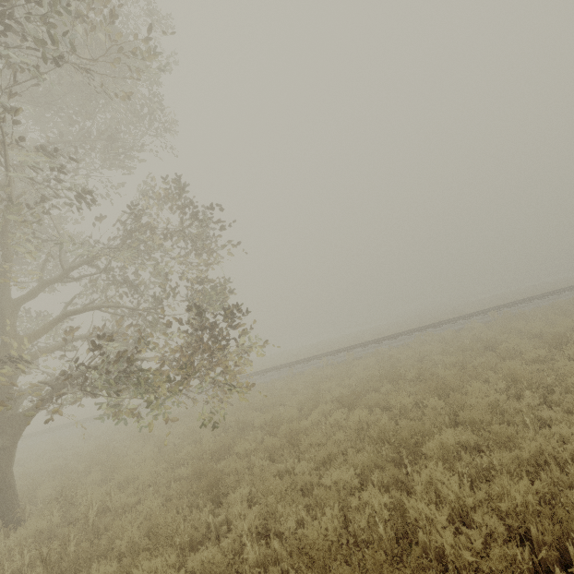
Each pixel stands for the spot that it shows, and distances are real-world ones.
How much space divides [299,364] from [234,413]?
9346 mm

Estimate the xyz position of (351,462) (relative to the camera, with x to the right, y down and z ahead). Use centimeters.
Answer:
(123, 340, 570)

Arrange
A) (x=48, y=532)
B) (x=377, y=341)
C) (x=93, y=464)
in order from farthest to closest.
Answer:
(x=377, y=341), (x=93, y=464), (x=48, y=532)

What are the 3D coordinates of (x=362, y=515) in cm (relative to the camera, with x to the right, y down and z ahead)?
(110, 336, 433)

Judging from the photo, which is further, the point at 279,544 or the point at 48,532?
the point at 48,532

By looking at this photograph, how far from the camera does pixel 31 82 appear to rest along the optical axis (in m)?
11.0

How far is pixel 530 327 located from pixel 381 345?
8771 millimetres

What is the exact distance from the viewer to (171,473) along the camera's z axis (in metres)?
7.71

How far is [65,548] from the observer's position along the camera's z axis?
5.43 meters

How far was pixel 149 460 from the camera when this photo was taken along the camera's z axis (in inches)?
343

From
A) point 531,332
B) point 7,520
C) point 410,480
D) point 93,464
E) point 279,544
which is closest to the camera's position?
point 279,544

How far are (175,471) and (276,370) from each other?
45.6 feet

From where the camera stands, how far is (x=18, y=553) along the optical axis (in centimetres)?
531

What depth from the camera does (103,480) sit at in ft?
30.6

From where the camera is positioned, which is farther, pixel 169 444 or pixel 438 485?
pixel 169 444

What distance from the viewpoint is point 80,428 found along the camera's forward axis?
19277mm

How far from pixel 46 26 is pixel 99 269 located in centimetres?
687

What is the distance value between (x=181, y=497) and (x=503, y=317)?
64.9 feet

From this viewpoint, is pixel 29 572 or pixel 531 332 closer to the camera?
pixel 29 572

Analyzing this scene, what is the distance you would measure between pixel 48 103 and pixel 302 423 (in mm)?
12696

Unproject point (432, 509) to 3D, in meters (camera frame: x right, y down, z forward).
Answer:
(1.83, 2.82, 3.73)

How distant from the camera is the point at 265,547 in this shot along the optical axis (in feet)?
13.2

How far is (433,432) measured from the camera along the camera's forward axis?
6252mm
